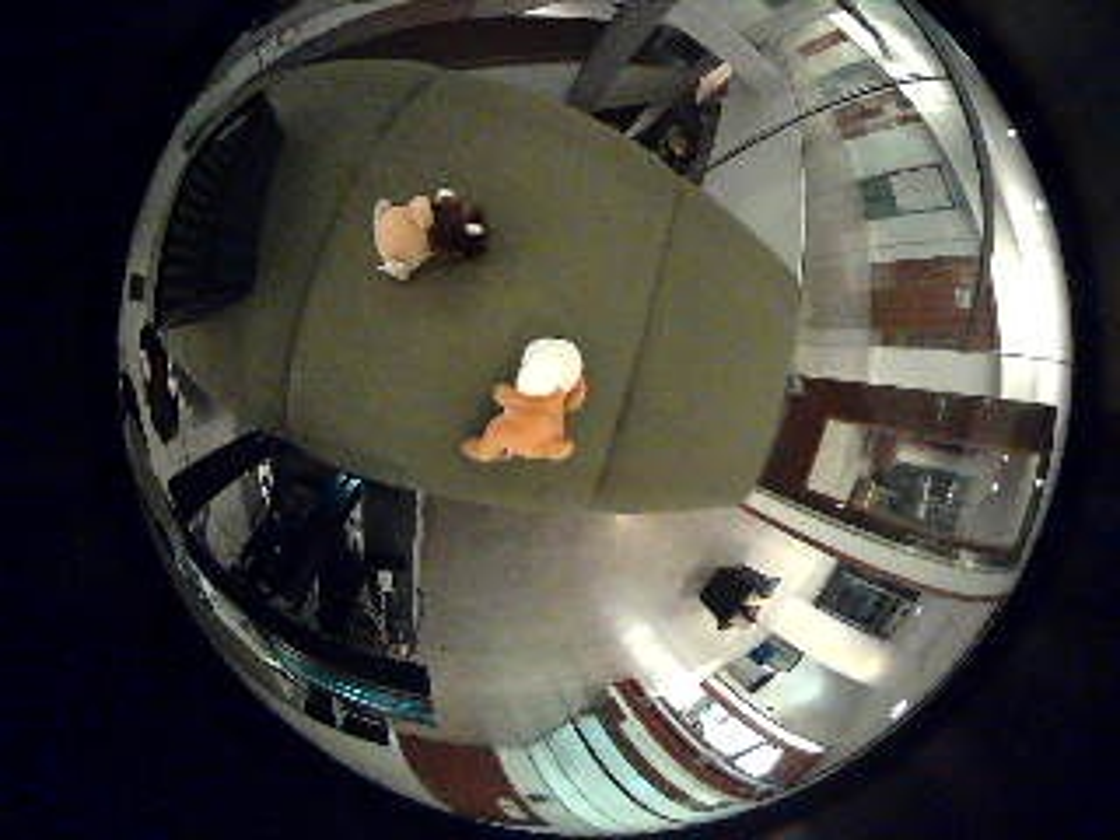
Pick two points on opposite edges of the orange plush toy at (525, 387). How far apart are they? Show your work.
Physical size ≈ 13.8 cm
Edges: (525, 348), (525, 456)
Size in the image = 456 - 348 = 108 px
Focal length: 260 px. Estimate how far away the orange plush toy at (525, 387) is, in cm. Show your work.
Distance = focal length · physical size / size in the image = 260 · 13.8 / 108 = 33.2 cm
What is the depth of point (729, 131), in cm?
307.4
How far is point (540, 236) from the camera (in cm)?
38.9
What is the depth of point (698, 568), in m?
1.27
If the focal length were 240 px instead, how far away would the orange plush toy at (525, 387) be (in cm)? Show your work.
Distance = focal length · physical size / size in the image = 240 · 13.8 / 108 = 30.7 cm
